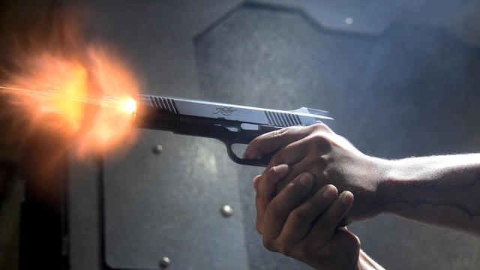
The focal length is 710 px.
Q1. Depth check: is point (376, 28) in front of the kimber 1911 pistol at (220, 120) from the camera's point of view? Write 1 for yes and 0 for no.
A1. 0

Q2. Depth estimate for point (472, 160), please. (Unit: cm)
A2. Approximately 72.7 centimetres

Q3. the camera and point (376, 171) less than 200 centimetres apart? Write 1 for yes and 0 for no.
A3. 1

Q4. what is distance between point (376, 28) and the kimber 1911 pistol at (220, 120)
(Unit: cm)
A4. Approximately 34.1 centimetres

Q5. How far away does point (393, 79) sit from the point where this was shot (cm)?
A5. Approximately 99.2 centimetres

